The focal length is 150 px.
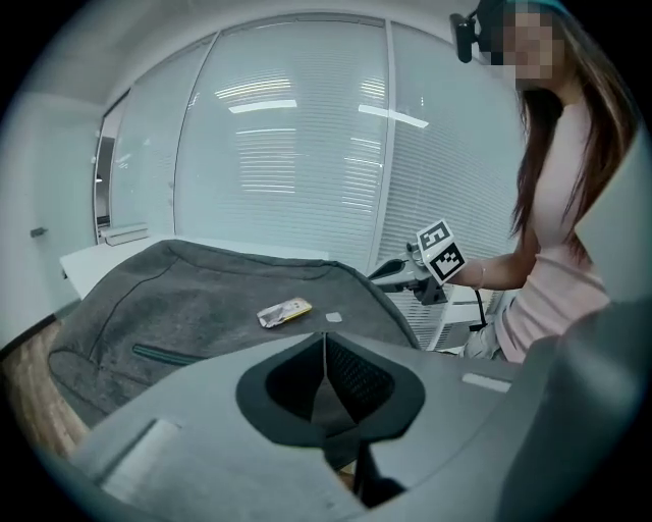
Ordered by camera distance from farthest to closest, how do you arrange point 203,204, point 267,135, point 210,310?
point 203,204
point 267,135
point 210,310

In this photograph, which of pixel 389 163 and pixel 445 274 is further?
pixel 389 163

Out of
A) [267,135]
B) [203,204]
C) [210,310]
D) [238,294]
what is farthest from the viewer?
[203,204]

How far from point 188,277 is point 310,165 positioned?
2.009ft

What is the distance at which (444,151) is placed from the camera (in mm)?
546

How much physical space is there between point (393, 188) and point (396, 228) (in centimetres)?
18.3

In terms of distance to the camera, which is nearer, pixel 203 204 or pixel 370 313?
pixel 370 313

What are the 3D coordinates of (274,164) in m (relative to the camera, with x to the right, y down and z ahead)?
(-0.232, -0.414, 0.600)

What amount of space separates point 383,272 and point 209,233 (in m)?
0.84

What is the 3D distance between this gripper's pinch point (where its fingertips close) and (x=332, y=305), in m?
0.14

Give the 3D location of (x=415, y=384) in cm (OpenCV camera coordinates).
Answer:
(3.4, 4.8, 4.4)

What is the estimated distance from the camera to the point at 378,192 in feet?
2.04

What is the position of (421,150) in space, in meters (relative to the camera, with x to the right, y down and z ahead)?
(0.434, -0.496, 0.555)

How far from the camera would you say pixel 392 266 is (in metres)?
0.31

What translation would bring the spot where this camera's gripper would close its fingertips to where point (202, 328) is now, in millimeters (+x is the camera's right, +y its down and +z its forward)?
(-144, 24, 21)

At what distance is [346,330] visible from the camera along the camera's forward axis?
0.19 metres

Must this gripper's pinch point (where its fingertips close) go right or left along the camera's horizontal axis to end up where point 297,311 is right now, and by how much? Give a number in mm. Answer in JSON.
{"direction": "left", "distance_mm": 46}

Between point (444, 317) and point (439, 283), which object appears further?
point (444, 317)

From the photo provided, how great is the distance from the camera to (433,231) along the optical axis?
23.6 centimetres

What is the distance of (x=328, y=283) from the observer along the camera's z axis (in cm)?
29.4

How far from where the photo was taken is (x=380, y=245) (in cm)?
68.1

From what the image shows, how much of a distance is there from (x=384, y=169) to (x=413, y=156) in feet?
0.55

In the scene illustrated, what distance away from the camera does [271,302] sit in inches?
8.69

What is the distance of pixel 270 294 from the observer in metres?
0.24

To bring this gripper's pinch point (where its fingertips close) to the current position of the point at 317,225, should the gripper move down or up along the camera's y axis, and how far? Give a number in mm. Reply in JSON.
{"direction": "up", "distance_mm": 198}

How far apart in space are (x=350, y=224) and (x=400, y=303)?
0.49 metres

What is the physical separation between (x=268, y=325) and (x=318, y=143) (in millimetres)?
706
